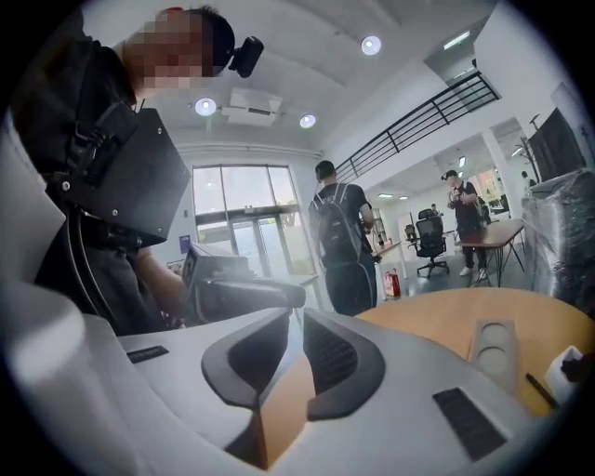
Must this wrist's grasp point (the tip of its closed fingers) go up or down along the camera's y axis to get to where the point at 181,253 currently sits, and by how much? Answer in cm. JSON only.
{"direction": "down", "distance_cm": 50.3}

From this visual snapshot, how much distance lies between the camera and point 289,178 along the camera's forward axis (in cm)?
681.7

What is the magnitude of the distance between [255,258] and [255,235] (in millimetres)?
942

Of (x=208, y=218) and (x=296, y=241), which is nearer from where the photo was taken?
(x=208, y=218)

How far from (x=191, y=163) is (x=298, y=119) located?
5.170 m

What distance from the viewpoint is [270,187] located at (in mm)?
6219

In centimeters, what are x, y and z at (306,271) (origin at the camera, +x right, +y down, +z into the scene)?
(42.8, 160.6, 635.1)

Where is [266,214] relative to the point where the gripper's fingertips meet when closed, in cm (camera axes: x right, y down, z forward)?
(-132.0, -100.7, 581.8)

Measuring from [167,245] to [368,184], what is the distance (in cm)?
761.6

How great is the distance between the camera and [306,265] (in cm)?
640.9

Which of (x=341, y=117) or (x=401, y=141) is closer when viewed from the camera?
(x=401, y=141)

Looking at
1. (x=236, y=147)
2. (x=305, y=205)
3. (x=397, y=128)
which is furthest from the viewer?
(x=305, y=205)

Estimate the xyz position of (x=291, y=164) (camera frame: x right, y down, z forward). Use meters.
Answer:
(-0.284, -3.660, 6.619)

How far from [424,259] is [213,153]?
885.1 cm

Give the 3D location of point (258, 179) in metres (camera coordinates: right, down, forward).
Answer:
(-1.740, -2.579, 6.017)

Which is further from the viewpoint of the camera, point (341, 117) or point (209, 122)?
point (341, 117)

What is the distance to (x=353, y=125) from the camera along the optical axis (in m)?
4.924

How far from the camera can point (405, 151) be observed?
140.36 inches

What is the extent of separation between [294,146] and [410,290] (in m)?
7.454

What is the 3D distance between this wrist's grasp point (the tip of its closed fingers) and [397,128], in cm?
626.3

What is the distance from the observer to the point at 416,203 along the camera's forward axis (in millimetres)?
7209

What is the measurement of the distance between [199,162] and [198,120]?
178.5cm

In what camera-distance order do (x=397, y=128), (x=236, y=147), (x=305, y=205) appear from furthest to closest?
(x=305, y=205) > (x=236, y=147) > (x=397, y=128)

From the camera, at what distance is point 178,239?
12.576 feet

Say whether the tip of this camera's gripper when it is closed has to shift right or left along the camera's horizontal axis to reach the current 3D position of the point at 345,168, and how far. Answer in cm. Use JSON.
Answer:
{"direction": "right", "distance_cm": 223.3}

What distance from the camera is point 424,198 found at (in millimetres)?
6758

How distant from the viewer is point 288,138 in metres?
6.322
